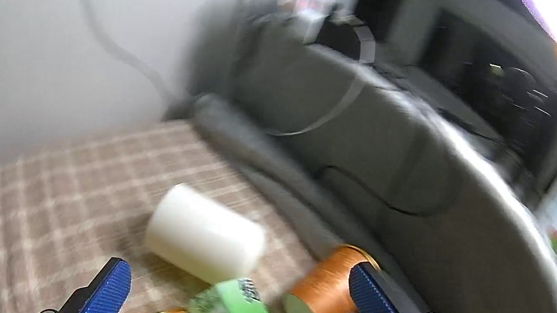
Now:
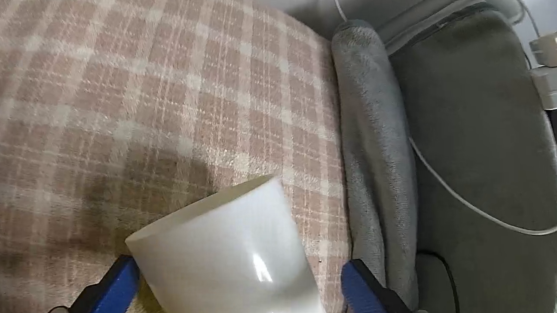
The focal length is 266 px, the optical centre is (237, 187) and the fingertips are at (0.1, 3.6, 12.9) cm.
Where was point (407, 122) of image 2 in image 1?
[256, 124]
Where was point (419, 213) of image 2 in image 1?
[301, 159]
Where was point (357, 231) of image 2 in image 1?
[271, 195]
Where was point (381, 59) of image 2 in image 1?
[223, 105]
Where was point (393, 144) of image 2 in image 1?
[252, 139]
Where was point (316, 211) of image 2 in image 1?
[237, 200]
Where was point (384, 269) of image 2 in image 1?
[298, 199]
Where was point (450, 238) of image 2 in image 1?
[324, 153]
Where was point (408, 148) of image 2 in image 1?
[264, 135]
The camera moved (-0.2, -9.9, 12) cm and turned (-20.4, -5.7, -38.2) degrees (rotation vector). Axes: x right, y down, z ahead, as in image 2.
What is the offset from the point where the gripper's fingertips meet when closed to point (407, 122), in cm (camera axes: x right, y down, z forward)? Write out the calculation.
Same point in image 1: (256, 124)
Lens distortion: too large to triangulate
Depth ≈ 19.9 cm
Right of the camera ≈ 15.4 cm
Down from the camera ≈ -5.9 cm
Offset = (right, down, depth) − fingertips = (15.4, -5.9, 19.9) − (0.1, 3.6, 12.9) = (15.3, -9.5, 7.0) cm
Between the fingers? no
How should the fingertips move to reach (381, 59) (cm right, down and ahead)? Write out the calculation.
Same point in image 1: (223, 105)
Lens distortion: too large to triangulate
Depth ≈ 19.5 cm
Right of the camera ≈ 13.1 cm
Down from the camera ≈ -11.7 cm
Offset = (right, down, depth) − fingertips = (13.1, -11.7, 19.5) − (0.1, 3.6, 12.9) = (13.0, -15.3, 6.6) cm
Between the fingers? no
